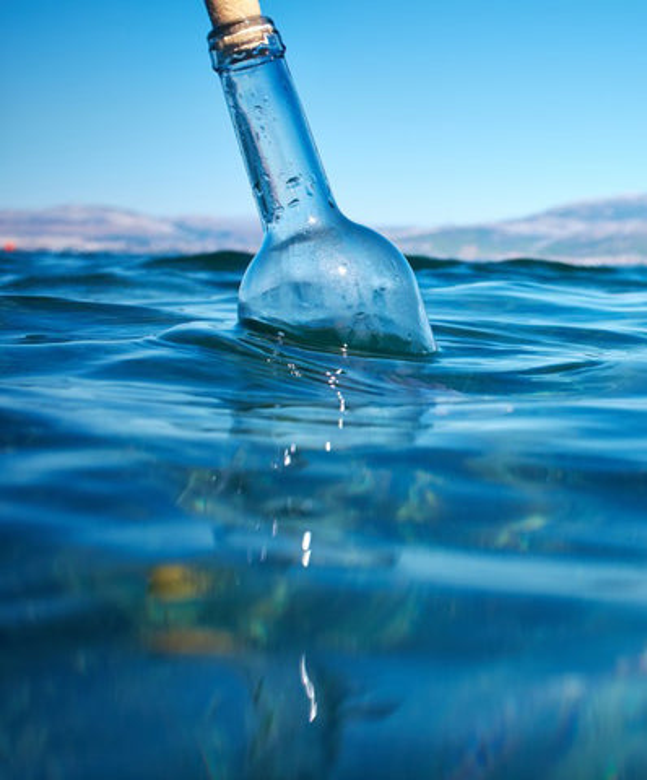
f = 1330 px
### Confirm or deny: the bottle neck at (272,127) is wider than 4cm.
no

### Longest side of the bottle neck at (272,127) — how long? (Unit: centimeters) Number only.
8

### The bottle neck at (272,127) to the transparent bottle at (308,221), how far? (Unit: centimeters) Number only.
4

